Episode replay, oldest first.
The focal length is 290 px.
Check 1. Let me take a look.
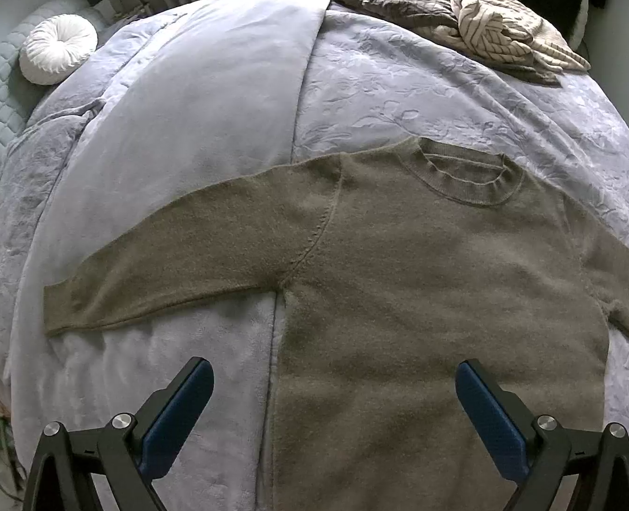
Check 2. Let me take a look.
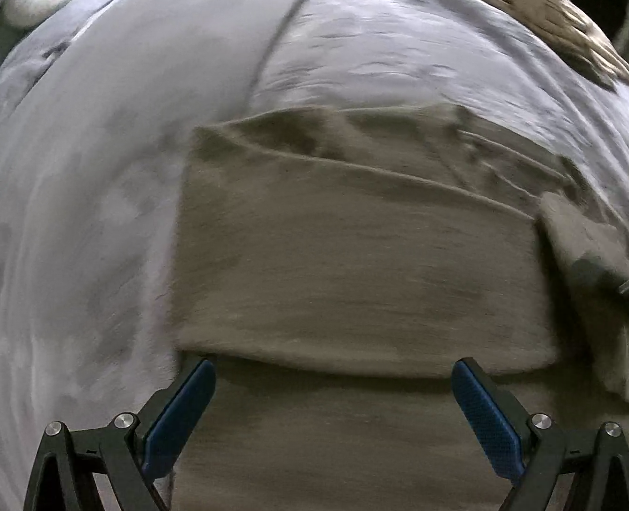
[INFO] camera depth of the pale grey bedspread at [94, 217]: 17.3 cm
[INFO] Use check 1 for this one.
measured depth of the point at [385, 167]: 36.1 cm
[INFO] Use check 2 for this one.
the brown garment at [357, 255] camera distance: 16.4 cm
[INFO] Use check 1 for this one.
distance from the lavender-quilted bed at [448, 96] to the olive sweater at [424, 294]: 33.6 cm
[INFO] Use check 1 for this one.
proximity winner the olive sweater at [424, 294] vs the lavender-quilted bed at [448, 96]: The olive sweater
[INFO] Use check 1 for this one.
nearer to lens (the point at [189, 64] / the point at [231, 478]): The point at [231, 478]
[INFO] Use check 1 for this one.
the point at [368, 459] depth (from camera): 22.7 cm
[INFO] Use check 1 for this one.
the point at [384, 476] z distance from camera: 21.7 cm
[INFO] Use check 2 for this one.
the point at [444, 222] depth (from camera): 17.0 cm
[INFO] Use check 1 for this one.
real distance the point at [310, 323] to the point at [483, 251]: 22.0 cm
